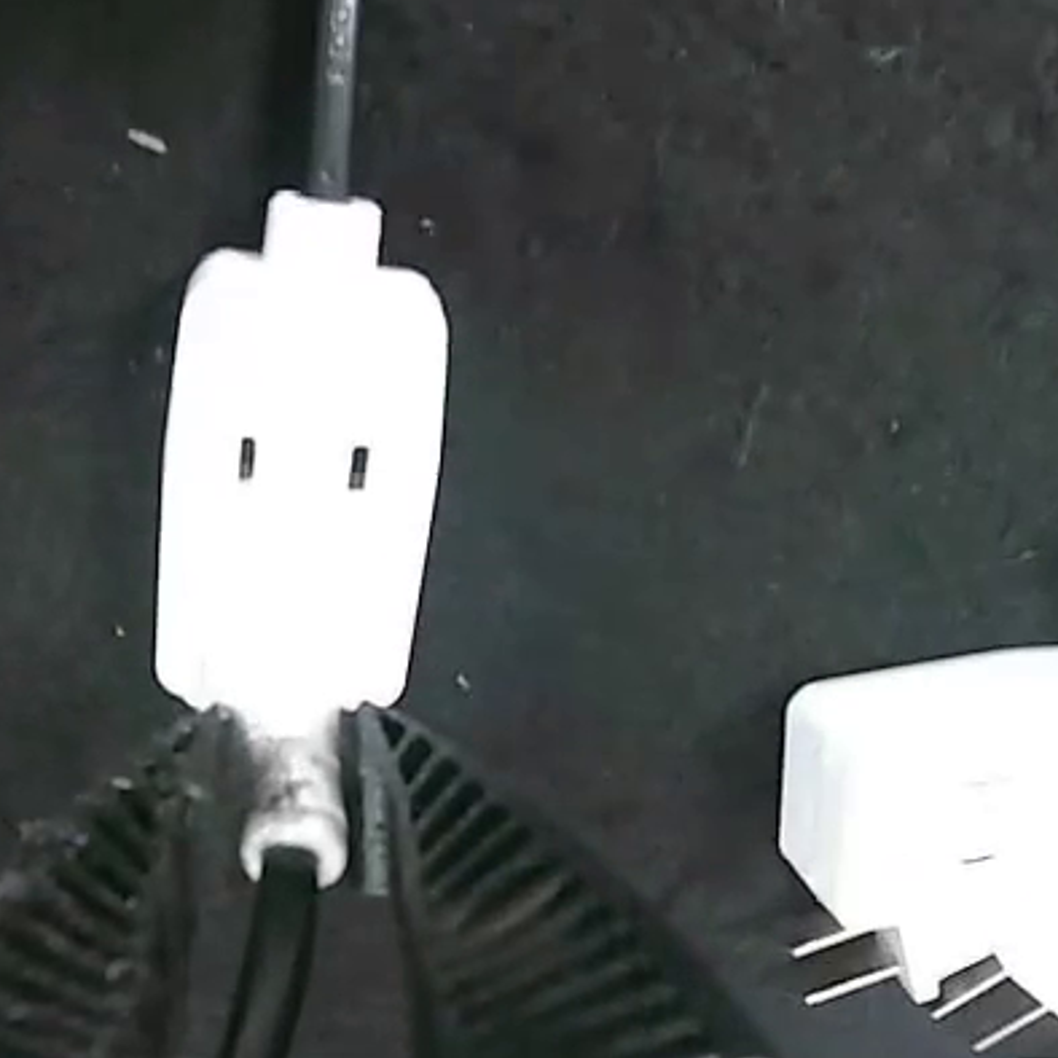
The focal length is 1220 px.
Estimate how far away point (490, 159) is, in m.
0.139
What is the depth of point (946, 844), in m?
0.162
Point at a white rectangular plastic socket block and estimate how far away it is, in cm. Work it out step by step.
Pixel: (307, 414)
Edge pixels: (164, 451), (437, 478)
Apparent size = sqrt((437 - 164)**2 + (478 - 451)**2) = 274 px
Actual size ~ 3.1 cm
Depth = focal length * actual size / apparent size = 1220 * 3.1 / 274 = 13.8 cm
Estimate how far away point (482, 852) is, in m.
0.105
